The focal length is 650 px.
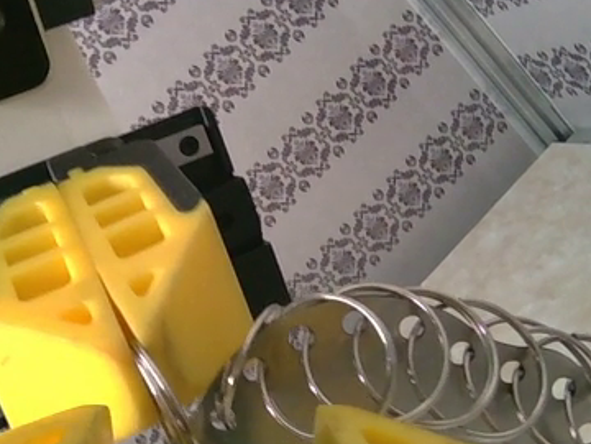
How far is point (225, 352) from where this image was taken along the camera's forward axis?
0.380 feet

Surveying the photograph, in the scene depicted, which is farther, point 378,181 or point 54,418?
point 378,181

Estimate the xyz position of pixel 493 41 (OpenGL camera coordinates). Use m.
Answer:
(0.238, 0.220, -0.813)

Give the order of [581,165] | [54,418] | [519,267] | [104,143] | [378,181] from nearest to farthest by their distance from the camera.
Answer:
[54,418], [104,143], [519,267], [581,165], [378,181]

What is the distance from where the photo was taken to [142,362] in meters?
0.10

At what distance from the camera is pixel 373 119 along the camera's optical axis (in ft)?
2.67

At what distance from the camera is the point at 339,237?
821 millimetres

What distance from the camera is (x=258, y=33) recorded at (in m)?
0.76

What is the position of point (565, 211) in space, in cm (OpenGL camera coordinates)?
(27.7, 1.2, -70.9)

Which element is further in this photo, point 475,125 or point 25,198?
point 475,125

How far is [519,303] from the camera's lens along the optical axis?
0.65 m

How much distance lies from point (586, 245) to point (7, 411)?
0.62 metres

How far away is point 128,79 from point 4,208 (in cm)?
61.7

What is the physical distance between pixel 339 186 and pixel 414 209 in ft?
0.35

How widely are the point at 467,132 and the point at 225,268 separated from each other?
0.78 meters

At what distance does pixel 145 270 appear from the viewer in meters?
0.11

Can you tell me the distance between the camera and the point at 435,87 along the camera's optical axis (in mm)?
832

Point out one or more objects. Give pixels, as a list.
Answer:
- keyring (407, 372)
